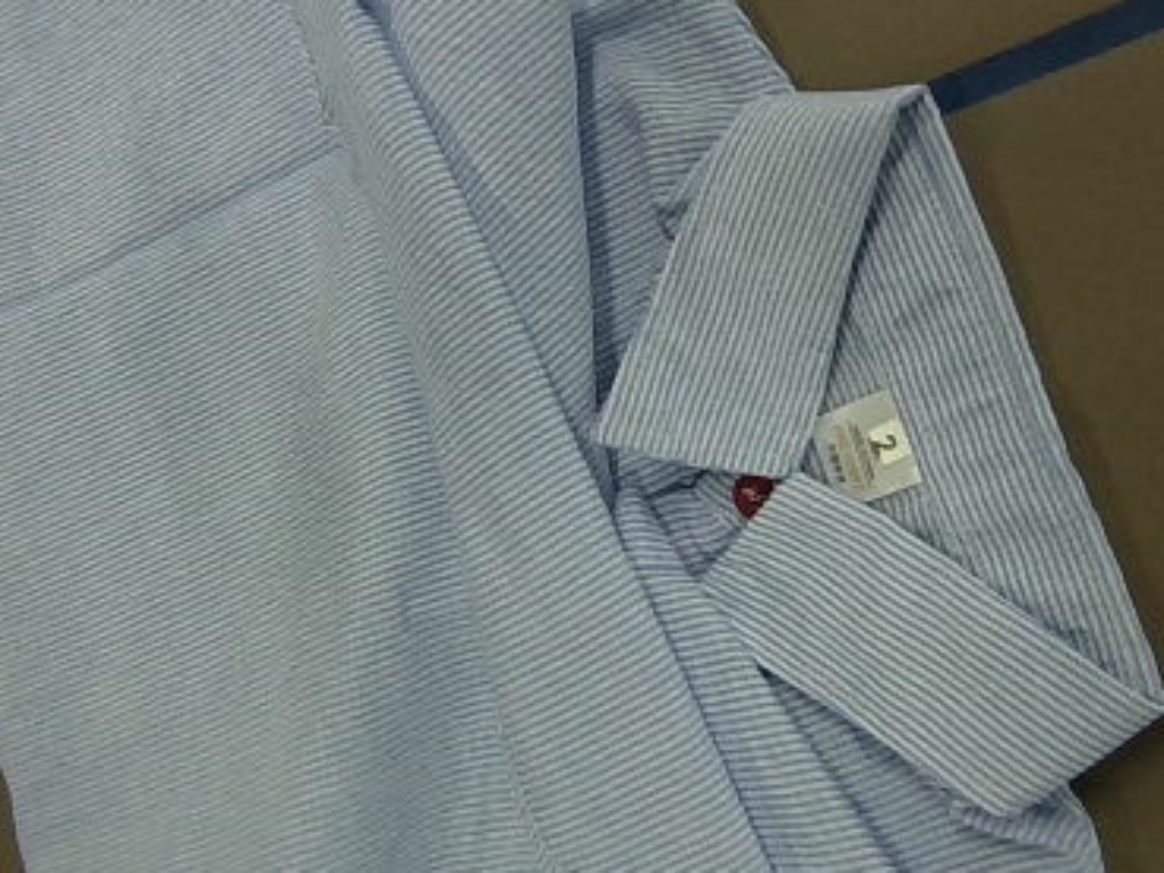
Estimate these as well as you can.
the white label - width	24 mm
